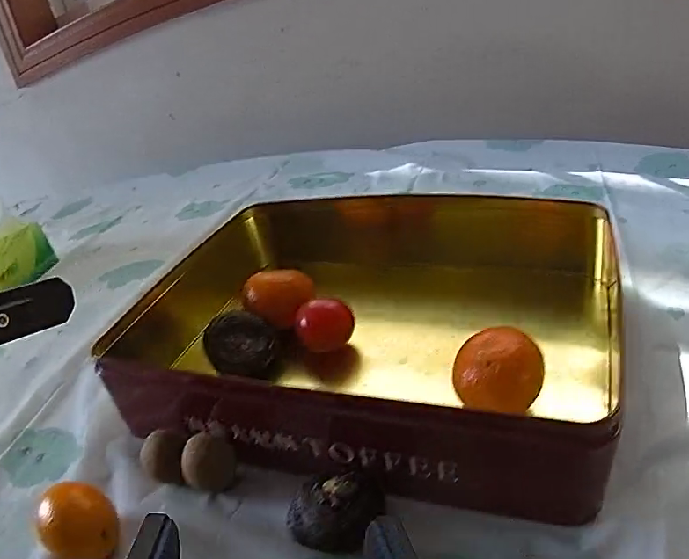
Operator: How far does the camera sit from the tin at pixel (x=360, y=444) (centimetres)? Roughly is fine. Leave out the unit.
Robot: 19
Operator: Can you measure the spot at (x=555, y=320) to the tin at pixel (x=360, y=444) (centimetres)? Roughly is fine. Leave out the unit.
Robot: 14
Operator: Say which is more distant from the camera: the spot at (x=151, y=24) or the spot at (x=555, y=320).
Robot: spot at (x=151, y=24)
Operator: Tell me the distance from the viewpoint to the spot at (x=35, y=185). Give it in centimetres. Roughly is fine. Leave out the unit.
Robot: 101
